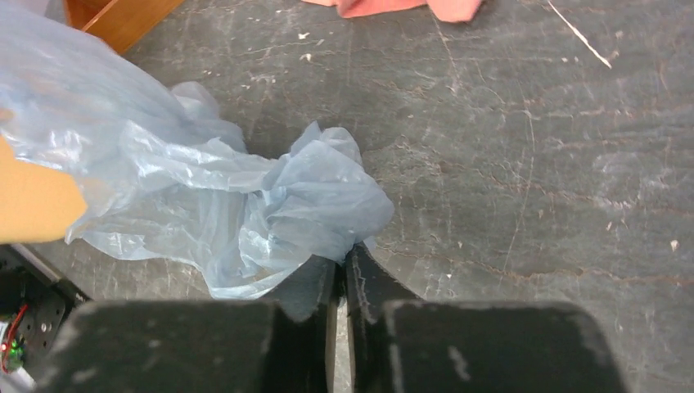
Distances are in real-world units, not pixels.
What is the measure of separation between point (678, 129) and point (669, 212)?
0.171 feet

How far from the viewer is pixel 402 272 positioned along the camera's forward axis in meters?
0.271

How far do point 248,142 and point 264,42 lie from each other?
0.106m

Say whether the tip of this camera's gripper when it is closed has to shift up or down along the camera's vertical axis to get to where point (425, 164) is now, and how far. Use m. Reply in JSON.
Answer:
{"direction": "up", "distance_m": 0.042}

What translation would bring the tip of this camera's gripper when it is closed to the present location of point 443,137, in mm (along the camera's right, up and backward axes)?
(78, 64, -125)

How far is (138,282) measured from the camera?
38.0 cm

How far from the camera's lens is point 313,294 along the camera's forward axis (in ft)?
0.265

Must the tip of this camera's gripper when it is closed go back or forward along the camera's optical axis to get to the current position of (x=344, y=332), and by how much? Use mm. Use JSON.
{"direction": "back", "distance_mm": 33}

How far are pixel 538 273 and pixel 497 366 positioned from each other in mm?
239

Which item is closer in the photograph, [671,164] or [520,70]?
[671,164]

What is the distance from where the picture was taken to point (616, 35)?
23.8 centimetres

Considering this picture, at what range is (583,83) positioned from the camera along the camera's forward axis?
24.2 centimetres

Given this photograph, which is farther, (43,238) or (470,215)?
(43,238)

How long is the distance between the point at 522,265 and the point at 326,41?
25.4 cm

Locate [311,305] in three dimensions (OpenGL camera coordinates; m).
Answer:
(-0.007, -0.022, -0.073)

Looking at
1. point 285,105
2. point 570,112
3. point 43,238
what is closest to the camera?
point 570,112

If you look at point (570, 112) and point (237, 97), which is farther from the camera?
point (237, 97)

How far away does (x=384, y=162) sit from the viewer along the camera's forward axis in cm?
29.0

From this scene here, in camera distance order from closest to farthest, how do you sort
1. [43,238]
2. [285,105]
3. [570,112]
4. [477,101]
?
[570,112]
[477,101]
[285,105]
[43,238]

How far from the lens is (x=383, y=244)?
0.280 m

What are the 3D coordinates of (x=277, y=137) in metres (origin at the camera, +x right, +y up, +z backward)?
(-0.064, 0.058, -0.336)

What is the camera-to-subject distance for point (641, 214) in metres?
0.218

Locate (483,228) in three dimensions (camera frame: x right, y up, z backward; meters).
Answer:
(0.099, -0.022, -0.253)

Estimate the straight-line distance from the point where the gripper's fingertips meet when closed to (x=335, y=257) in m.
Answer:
0.038

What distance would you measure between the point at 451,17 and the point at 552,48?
0.076 metres

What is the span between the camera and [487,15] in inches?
10.83

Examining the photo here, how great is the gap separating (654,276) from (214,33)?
442 mm
